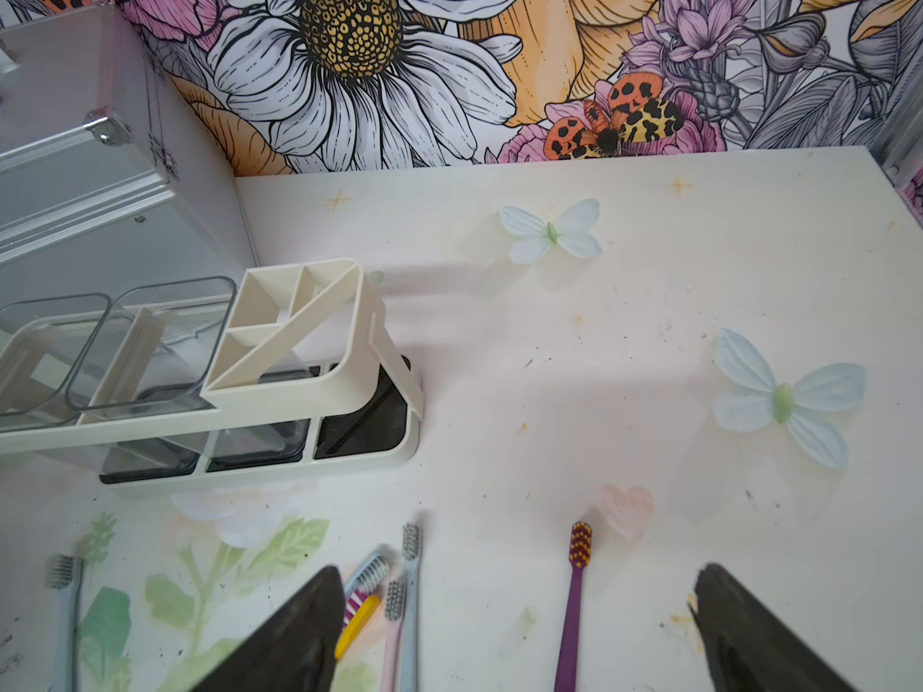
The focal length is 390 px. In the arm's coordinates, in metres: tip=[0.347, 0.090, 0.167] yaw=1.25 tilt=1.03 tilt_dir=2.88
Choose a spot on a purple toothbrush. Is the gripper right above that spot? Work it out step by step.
Purple toothbrush: at (574, 597)
Spot straight below the gripper: (546, 606)
Error right in the picture: about 0.016 m
Error up in the picture: about 0.004 m
Picture right, in the arm's axes = (cos(yaw), sin(yaw)) = (cos(1.25), sin(1.25)) = (0.315, 0.949)
Picture up, in the arm's axes = (-sin(yaw), cos(yaw)) = (-0.949, 0.315)
Move = error right * picture right + error up * picture up = 0.016 * (0.315, 0.949) + 0.004 * (-0.949, 0.315) = (0.001, 0.016) m
Goal = tip + move = (0.347, 0.090) + (0.001, 0.016) = (0.348, 0.106) m
Length of the move = sqrt(0.001^2 + 0.016^2) = 0.016 m
Lined up (within 0.02 m)? 0.016 < 0.02, so yes
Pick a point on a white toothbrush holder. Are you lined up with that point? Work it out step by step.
White toothbrush holder: at (291, 331)
Spot straight below the gripper: (546, 606)
Error right in the picture: about -0.131 m
Error up in the picture: about 0.115 m
Picture right, in the arm's axes = (cos(yaw), sin(yaw)) = (cos(1.25), sin(1.25)) = (0.315, 0.949)
Picture up, in the arm's axes = (-sin(yaw), cos(yaw)) = (-0.949, 0.315)
Move = error right * picture right + error up * picture up = -0.131 * (0.315, 0.949) + 0.115 * (-0.949, 0.315) = (-0.150, -0.088) m
Goal = tip + move = (0.347, 0.090) + (-0.150, -0.088) = (0.197, 0.002) m
Length of the move = sqrt((-0.150)^2 + (-0.088)^2) = 0.174 m
Lined up (within 0.02 m)? 0.174 >= 0.02, so no
